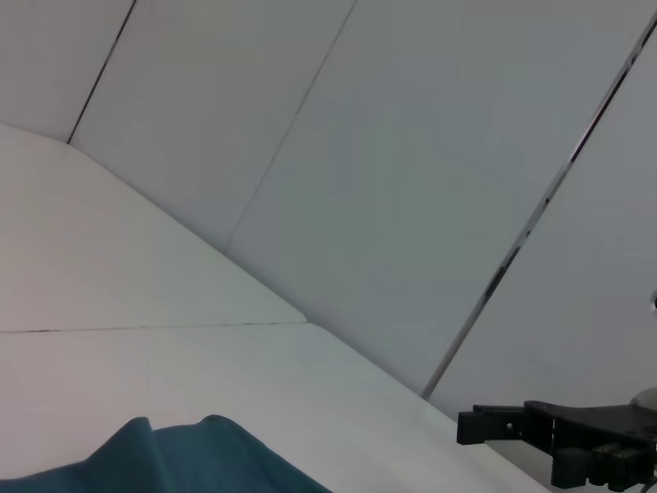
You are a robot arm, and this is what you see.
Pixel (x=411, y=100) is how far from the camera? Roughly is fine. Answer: It's 35in away.
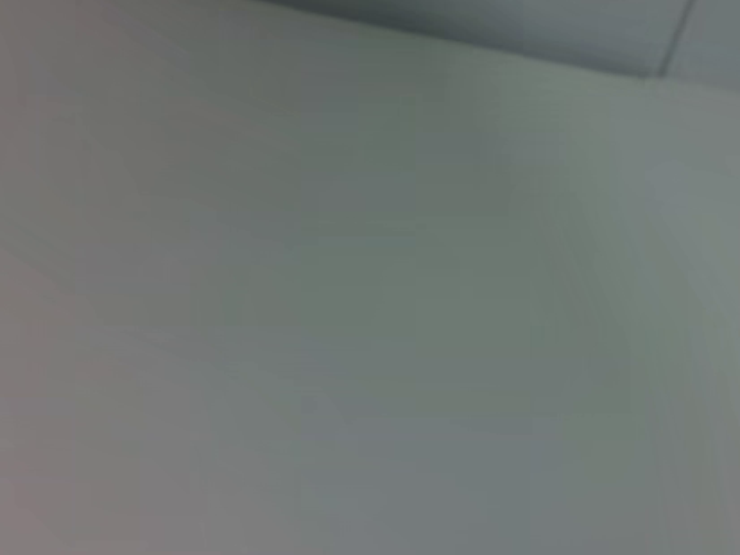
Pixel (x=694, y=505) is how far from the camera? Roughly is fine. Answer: It's 16in away.
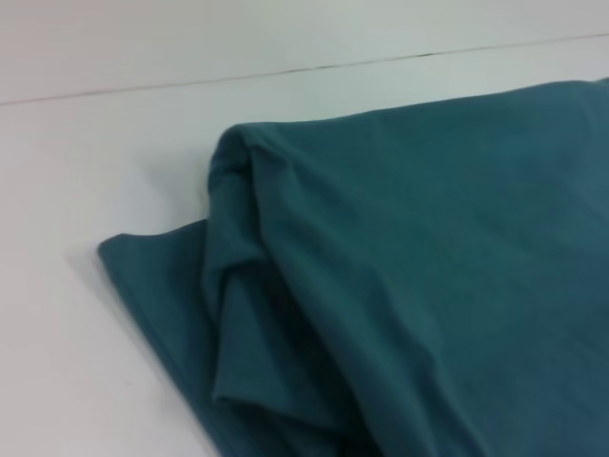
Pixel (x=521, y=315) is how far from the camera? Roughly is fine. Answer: It's 12in away.
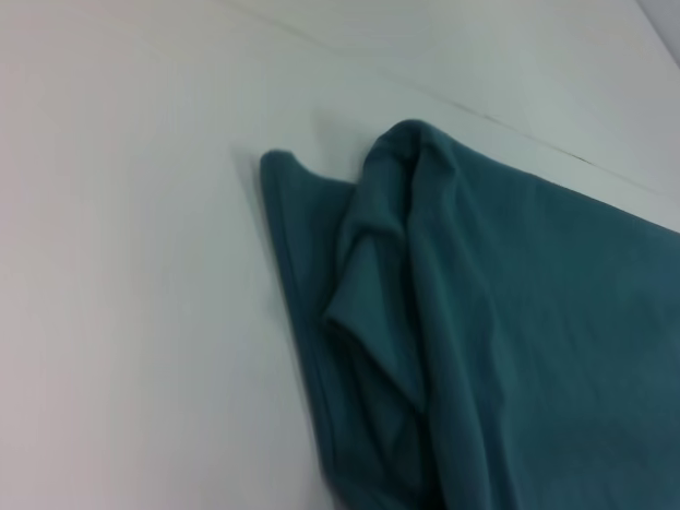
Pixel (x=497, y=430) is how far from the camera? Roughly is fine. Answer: It's 11in away.
